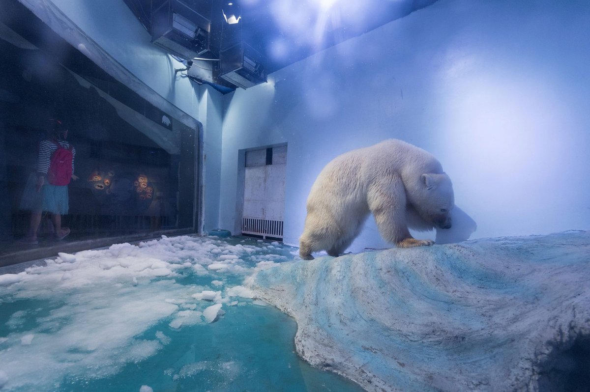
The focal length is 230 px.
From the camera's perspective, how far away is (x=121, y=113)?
3816 mm

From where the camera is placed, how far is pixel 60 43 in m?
2.56

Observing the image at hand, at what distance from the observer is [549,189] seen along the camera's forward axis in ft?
7.22

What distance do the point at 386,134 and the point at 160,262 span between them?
11.0 feet

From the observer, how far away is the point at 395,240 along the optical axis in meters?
1.69

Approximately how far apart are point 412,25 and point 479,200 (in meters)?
2.47

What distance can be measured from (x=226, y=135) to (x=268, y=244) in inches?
115

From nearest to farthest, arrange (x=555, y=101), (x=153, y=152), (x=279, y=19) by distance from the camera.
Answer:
(x=555, y=101)
(x=279, y=19)
(x=153, y=152)

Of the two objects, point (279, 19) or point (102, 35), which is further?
point (279, 19)

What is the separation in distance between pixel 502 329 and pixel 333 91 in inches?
150

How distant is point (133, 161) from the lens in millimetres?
4117

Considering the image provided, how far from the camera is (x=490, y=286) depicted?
1041 millimetres

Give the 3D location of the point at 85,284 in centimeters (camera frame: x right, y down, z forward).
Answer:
(-176, 74, 193)

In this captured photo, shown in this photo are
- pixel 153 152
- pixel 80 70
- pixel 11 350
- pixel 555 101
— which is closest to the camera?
pixel 11 350

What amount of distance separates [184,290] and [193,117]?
13.8 ft

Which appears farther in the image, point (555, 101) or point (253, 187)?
point (253, 187)

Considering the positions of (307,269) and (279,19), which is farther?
(279,19)

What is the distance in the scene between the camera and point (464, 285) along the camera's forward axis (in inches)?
43.3

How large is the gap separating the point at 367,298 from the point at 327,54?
409 cm

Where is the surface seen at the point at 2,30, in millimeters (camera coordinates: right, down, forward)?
(-2791, -1585, 2205)

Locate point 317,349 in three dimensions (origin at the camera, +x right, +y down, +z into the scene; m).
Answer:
(0.11, 0.77, 1.16)

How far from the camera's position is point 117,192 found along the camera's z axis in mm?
3865

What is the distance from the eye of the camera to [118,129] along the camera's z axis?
379 centimetres
